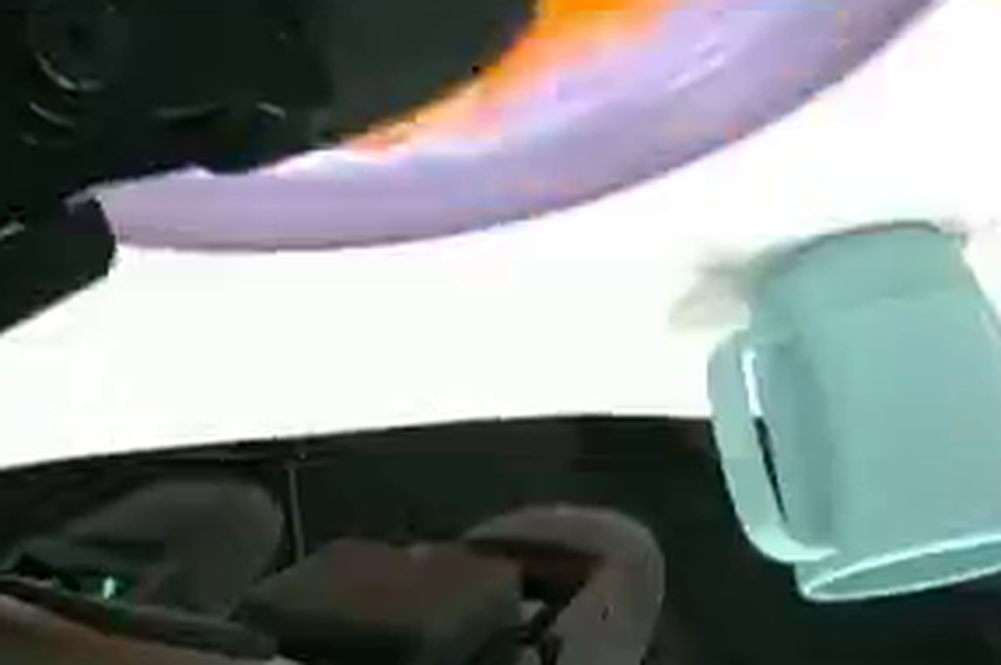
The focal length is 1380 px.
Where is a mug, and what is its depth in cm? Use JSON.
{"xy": [890, 470], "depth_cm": 37.8}
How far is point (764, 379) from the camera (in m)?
0.41
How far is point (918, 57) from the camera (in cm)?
30.9
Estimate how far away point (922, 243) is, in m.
0.40
